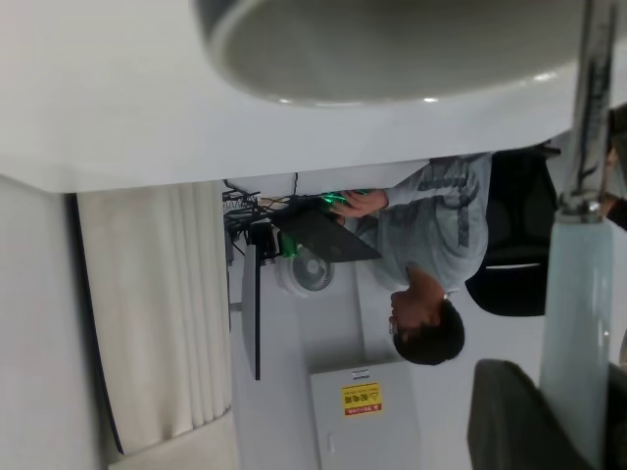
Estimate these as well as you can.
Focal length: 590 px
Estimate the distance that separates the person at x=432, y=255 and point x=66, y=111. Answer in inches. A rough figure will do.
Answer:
Roughly 63 in.
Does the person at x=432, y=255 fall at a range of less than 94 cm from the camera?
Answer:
No.
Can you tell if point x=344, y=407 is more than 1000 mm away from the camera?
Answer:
Yes.
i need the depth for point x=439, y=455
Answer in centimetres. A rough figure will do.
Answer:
Roughly 300 cm.
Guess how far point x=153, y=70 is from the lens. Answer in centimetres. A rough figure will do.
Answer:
Roughly 35 cm.
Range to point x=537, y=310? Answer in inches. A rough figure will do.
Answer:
Roughly 86 in.
